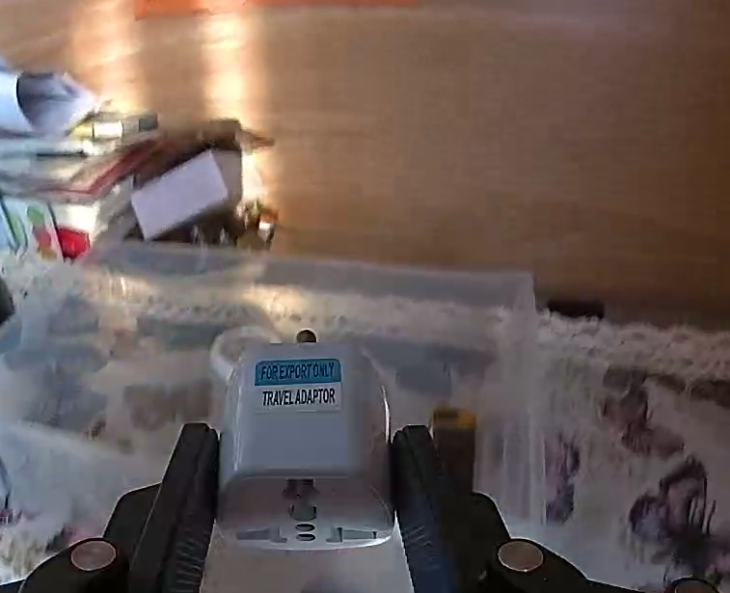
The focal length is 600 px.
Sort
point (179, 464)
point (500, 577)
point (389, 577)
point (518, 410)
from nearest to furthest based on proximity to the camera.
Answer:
point (500, 577) → point (179, 464) → point (389, 577) → point (518, 410)

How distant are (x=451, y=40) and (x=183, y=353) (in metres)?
0.265

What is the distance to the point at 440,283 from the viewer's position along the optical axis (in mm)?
309

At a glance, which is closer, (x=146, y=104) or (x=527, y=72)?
(x=527, y=72)

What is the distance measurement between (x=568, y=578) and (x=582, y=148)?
0.355 meters

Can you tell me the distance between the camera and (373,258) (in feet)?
1.491

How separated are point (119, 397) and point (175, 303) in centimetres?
7.7

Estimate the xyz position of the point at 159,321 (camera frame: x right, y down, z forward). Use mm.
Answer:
(-135, 17, 377)

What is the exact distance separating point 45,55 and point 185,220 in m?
0.211

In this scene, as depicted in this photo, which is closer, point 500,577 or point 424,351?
point 500,577

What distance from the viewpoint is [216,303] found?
37.6 centimetres

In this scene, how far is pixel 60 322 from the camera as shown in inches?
14.63

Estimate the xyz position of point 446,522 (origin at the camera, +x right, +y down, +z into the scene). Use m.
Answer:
(0.013, 0.035, 0.087)

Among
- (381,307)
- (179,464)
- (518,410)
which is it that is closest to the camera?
(179,464)

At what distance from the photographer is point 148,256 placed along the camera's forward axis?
34.6 centimetres

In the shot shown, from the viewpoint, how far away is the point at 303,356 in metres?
0.111

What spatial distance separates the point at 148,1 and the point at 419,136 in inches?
8.77

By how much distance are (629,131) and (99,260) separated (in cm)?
35.3

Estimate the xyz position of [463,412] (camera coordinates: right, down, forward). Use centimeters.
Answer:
(5.2, 6.0, 30.4)

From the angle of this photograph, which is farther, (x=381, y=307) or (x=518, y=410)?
(x=381, y=307)

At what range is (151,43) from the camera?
1.307ft

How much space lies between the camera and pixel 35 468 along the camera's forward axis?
27.3 centimetres

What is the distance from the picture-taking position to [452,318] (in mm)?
387
